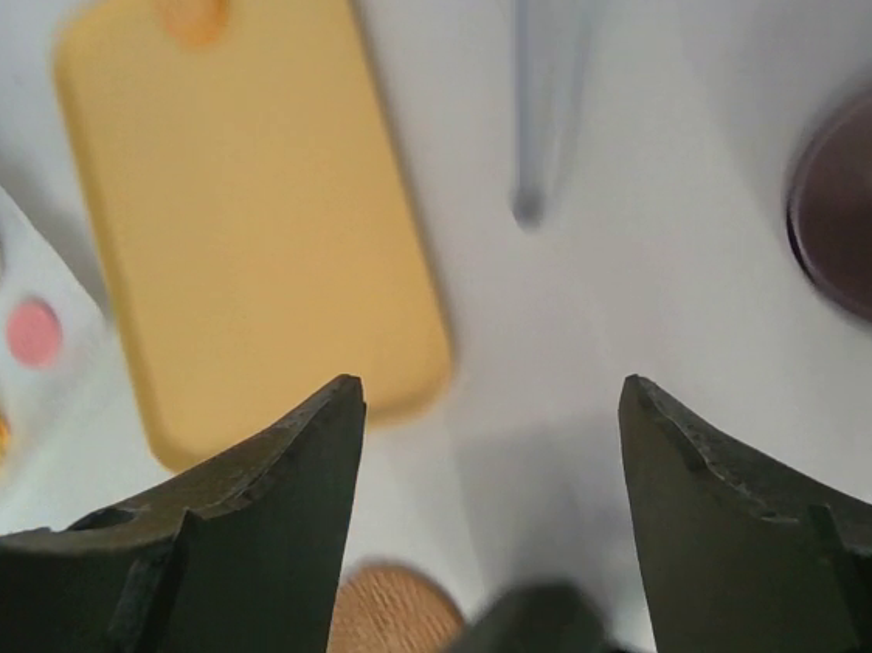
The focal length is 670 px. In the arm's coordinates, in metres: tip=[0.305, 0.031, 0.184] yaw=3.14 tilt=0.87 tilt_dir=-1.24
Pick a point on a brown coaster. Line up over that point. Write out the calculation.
Brown coaster: at (396, 624)
Going straight down, the gripper lands at: (632, 314)
Gap right in the image: about -0.125 m
Gap up in the image: about -0.176 m
Image right, in the arm's axes = (cos(yaw), sin(yaw)) = (cos(3.14), sin(3.14)) = (-1.000, 0.002)
Image up, in the arm's axes = (-sin(yaw), cos(yaw)) = (-0.002, -1.000)
Move = gap right * image right + gap up * image up = -0.125 * (-1.000, 0.002) + (-0.176) * (-0.002, -1.000) = (0.125, 0.176) m
New position = tip + move = (0.305, 0.031) + (0.125, 0.176) = (0.430, 0.207) m
Distance to move = sqrt(0.125^2 + 0.176^2) = 0.216 m
Lined up before moving (within 0.02 m)? 0.216 >= 0.02, so no
